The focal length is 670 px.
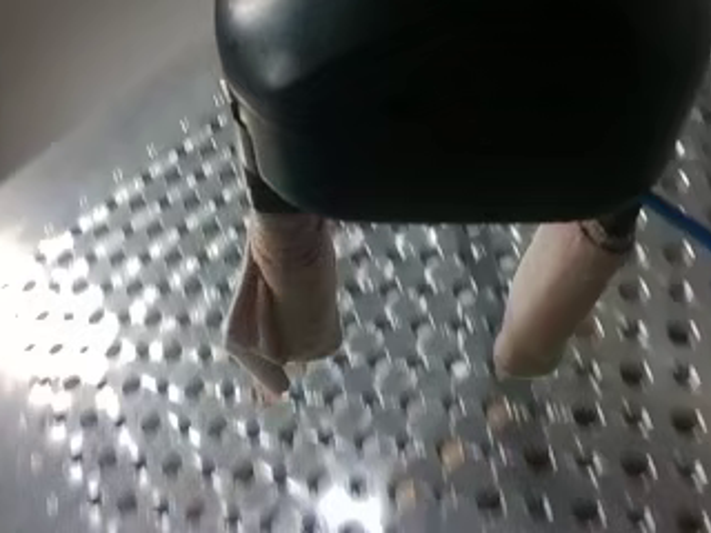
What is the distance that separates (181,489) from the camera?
0.235m

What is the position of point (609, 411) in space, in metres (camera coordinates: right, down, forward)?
(0.078, 0.045, 0.203)

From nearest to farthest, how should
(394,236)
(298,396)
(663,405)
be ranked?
(663,405) → (298,396) → (394,236)

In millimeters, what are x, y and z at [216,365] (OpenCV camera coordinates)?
(-53, 38, 258)

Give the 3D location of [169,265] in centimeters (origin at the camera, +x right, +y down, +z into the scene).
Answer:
(-7.8, 0.0, 29.0)

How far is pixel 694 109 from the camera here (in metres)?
0.247

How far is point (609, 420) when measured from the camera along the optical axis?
0.202 m

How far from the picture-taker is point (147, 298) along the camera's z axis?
0.934 feet

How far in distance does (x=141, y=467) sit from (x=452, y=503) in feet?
0.374

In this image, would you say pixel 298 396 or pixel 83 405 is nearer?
pixel 298 396

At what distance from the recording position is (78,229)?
318 millimetres

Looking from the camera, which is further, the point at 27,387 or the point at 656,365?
the point at 27,387

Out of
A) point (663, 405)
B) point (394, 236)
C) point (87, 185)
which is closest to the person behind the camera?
point (663, 405)

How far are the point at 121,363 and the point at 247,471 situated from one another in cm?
7.6

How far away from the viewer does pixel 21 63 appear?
1619mm

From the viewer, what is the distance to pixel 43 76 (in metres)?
1.567

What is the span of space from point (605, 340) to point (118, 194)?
0.740 feet

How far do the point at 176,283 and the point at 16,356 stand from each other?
0.075 meters

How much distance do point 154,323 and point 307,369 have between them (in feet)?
0.240

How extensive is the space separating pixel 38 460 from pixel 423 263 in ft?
0.536

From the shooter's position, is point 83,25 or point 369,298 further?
point 83,25

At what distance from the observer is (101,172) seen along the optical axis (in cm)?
33.3

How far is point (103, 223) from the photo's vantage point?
31.5 centimetres
